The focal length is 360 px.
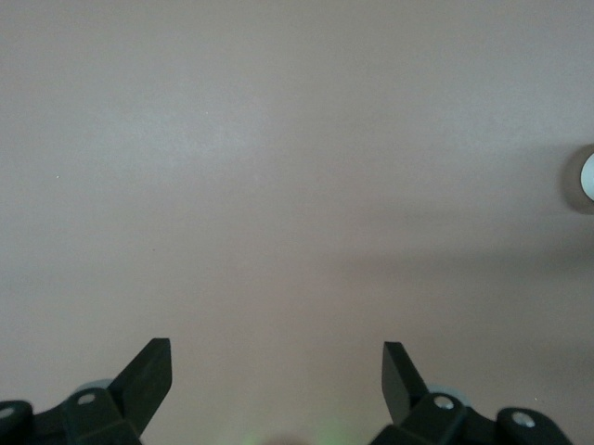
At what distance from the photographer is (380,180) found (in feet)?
2.017

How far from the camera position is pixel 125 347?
0.665m

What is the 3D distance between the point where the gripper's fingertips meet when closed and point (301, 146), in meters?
0.487

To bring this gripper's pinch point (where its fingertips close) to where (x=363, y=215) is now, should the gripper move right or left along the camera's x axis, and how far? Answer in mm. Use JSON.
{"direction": "right", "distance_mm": 120}

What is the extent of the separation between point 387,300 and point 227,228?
312 millimetres

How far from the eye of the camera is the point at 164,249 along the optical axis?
637 millimetres

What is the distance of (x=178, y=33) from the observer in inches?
23.04

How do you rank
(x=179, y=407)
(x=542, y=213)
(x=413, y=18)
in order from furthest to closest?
(x=179, y=407)
(x=542, y=213)
(x=413, y=18)

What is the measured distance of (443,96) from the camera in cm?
59.4

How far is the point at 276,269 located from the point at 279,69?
0.338 meters

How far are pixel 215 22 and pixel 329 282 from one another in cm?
47.5

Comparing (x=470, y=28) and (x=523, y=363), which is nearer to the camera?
(x=470, y=28)

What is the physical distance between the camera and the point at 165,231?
2.075 ft

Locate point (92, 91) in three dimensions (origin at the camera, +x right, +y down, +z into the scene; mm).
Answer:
(-349, -228, 600)

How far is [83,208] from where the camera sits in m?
0.628

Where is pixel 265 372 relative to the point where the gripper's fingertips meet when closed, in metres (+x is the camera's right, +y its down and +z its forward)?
(-0.053, 0.209, 0.504)

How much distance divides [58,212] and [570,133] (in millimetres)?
892

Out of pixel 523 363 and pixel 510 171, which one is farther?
pixel 523 363

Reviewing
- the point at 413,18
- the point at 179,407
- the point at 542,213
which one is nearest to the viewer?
the point at 413,18

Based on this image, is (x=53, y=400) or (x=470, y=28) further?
(x=53, y=400)

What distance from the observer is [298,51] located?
0.587 metres

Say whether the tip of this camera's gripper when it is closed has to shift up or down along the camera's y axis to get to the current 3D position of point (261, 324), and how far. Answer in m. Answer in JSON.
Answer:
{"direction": "down", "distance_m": 0.117}

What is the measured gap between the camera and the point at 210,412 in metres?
0.682

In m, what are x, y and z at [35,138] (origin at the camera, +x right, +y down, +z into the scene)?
(-0.454, -0.151, 0.612)

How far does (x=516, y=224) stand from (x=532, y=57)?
276mm

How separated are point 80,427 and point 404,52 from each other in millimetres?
639

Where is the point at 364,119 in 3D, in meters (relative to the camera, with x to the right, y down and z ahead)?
(0.108, -0.180, 0.601)
